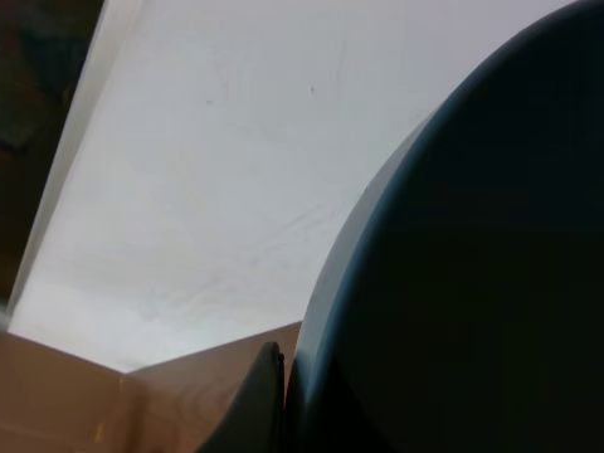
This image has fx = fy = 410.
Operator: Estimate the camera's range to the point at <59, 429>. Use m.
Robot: I'd say 1.103 metres.
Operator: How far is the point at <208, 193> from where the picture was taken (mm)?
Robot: Estimated at 384 millimetres.
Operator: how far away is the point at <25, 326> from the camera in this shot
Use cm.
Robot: Roughly 102.1 centimetres from the viewpoint.
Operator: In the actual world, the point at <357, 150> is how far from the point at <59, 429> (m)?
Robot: My estimate is 1.242 metres.
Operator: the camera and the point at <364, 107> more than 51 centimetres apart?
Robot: No
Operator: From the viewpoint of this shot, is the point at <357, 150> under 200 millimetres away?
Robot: No
